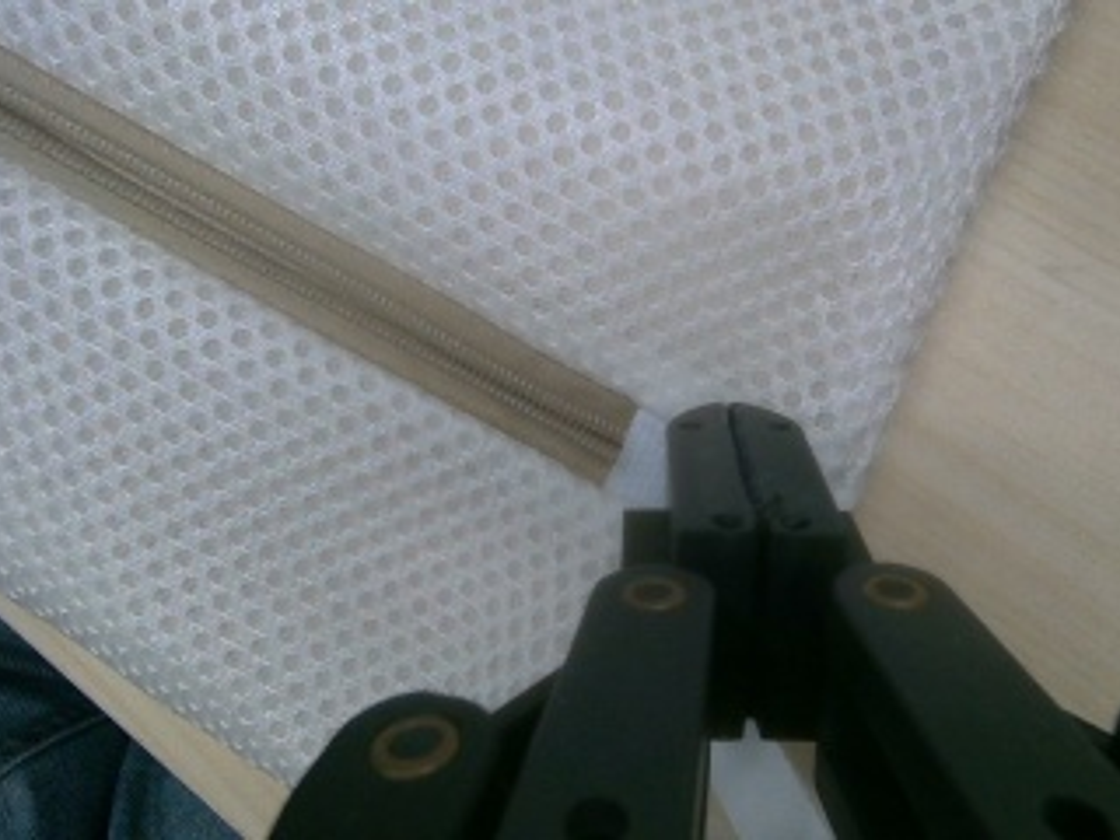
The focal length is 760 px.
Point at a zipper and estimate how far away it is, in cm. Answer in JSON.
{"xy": [267, 264], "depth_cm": 12.2}
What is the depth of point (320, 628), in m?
0.119
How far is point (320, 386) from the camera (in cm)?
11.9
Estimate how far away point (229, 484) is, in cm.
12.1
